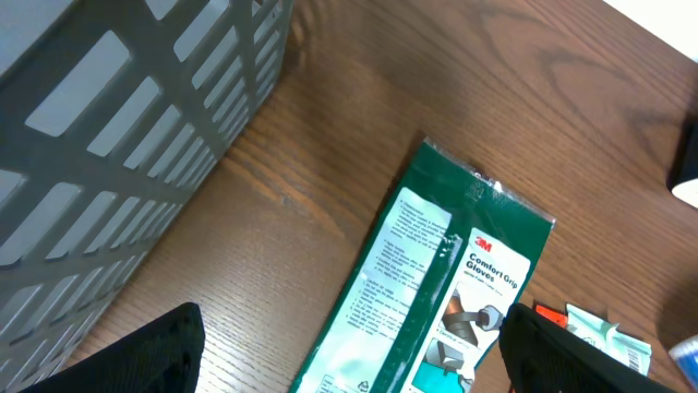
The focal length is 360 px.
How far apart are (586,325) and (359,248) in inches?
8.48

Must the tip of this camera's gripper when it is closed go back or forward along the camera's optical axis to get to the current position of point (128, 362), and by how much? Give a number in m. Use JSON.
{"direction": "back", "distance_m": 0.031}

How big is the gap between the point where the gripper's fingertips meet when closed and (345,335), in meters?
0.19

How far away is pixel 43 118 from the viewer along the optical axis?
2.78 inches

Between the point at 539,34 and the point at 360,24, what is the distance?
0.598 feet

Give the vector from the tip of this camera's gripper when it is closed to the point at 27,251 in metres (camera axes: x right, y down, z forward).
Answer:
(-0.088, -0.019, 0.001)

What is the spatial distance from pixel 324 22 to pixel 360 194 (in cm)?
15.8

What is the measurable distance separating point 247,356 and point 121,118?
0.746 feet

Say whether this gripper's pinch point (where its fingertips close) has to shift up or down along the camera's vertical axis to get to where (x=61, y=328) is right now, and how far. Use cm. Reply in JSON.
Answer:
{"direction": "down", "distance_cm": 2.8}

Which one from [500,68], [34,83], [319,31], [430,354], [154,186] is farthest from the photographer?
[500,68]

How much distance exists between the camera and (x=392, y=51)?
0.32m

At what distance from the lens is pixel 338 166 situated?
30.1 centimetres

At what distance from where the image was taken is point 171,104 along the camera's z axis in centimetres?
12.1

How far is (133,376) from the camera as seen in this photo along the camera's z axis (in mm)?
66

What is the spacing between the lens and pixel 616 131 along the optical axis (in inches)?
13.88

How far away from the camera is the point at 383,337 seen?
0.28 meters

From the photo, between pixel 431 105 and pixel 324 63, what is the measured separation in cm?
10.3

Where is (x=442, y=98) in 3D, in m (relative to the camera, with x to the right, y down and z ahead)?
(0.083, -0.090, 0.325)

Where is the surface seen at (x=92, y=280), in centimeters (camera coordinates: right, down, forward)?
(-11.9, 3.8, 16.0)

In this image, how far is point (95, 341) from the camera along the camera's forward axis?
255mm

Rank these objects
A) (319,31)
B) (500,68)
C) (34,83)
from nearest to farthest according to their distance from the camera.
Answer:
(34,83)
(319,31)
(500,68)

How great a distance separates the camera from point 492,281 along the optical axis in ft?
0.93

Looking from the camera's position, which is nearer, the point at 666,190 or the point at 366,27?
the point at 366,27

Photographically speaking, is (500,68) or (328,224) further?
(500,68)

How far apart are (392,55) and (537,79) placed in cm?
14.7

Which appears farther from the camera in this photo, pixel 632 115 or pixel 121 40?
pixel 632 115

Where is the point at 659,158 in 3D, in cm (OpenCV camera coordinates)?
(31.4, -3.9, 35.7)
